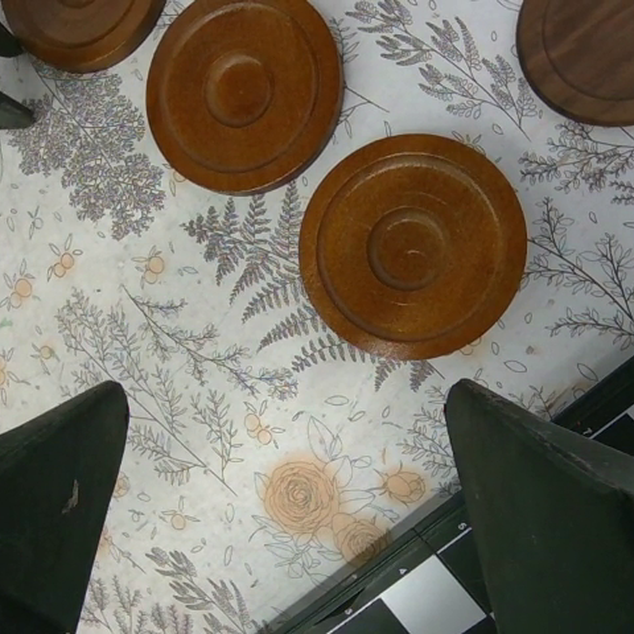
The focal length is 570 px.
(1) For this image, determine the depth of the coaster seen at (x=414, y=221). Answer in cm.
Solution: About 27.9 cm
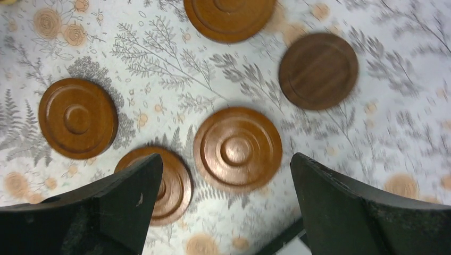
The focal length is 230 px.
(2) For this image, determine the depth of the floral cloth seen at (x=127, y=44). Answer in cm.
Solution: About 29.2 cm
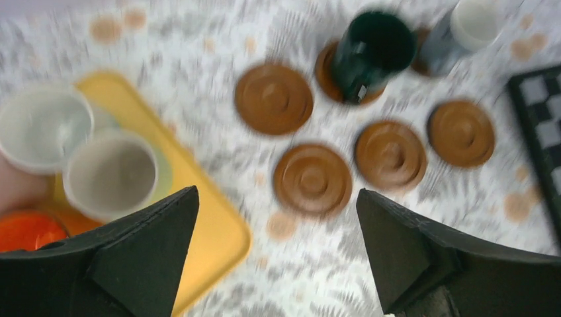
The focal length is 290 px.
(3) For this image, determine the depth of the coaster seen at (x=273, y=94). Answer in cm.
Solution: About 39.6 cm
